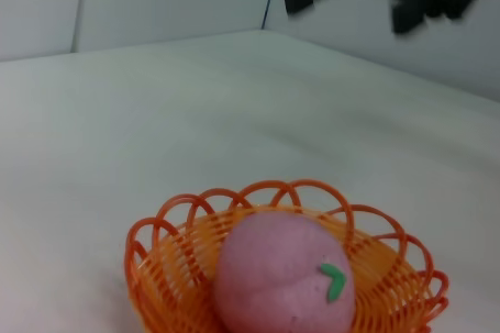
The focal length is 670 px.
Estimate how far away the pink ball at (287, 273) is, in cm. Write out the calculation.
True span ≈ 5.7 cm
Opposite edges: (217, 273), (351, 273)
Apparent span = 351 − 217 = 134 px
Distance from the camera = focal length × true span ÷ apparent span = 670 × 5.7 ÷ 134 = 28.5 cm
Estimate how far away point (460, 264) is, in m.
0.410
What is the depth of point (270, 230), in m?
0.291
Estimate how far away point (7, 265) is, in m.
0.329
